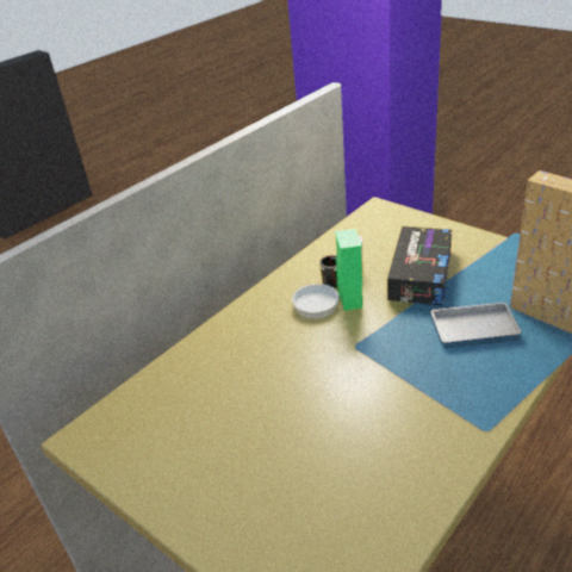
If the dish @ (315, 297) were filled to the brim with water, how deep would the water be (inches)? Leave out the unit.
0.6
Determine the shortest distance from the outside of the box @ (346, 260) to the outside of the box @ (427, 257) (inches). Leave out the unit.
1.9
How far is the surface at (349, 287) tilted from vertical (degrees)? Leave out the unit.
1
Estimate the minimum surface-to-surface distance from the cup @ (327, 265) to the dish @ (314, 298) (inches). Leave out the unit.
0.6
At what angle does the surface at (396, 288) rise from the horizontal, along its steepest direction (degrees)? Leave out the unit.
90
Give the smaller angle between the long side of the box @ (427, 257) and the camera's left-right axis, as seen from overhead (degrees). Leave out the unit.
74
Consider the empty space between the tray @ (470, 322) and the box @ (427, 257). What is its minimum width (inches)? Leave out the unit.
1.1
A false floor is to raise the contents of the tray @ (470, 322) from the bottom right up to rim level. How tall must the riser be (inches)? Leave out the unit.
0.5
